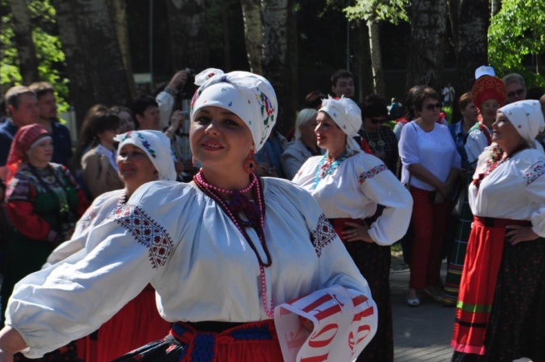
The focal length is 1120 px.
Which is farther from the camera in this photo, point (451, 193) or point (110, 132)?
point (451, 193)

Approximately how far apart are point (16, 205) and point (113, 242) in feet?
13.2

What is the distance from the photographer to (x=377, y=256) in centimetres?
695

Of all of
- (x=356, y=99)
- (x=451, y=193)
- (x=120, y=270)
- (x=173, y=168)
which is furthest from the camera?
(x=356, y=99)

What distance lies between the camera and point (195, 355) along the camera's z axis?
3.64m

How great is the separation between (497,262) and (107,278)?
4.06 meters

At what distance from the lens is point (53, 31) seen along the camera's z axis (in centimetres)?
3966

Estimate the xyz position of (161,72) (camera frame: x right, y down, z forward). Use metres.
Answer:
(-5.26, -5.14, 53.18)

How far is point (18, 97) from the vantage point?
870cm

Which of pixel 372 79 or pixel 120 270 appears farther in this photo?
pixel 372 79

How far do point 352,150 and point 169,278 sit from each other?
343 cm

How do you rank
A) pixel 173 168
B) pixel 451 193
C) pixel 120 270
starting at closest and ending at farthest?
pixel 120 270
pixel 173 168
pixel 451 193

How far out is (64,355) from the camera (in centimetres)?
634

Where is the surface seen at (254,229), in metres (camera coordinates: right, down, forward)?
(-0.06, 0.16, 3.72)

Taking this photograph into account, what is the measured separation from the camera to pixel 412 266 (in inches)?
411

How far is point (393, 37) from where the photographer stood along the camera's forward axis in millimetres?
52128

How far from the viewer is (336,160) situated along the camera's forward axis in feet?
22.7

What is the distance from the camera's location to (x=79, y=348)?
20.8 ft

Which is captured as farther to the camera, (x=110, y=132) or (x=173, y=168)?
(x=110, y=132)

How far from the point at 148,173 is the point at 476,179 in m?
2.32

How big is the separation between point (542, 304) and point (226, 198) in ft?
12.6

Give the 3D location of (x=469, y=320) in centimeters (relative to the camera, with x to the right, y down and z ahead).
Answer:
(124, 88, 705)

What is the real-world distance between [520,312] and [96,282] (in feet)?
13.7
